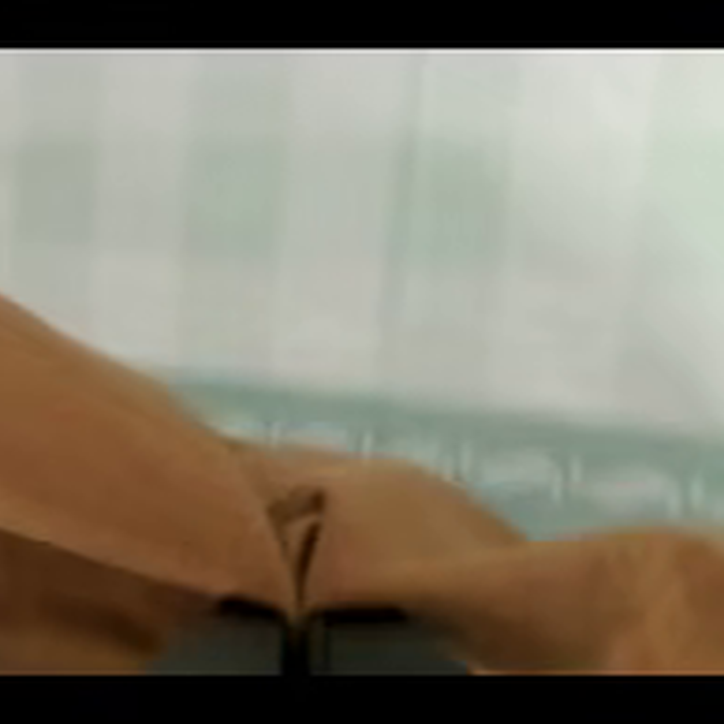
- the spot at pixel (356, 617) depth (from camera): 15.1 cm
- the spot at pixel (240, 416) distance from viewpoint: 33.0 cm
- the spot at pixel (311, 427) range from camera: 32.1 cm
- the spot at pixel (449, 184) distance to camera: 30.4 cm
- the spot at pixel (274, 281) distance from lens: 32.5 cm
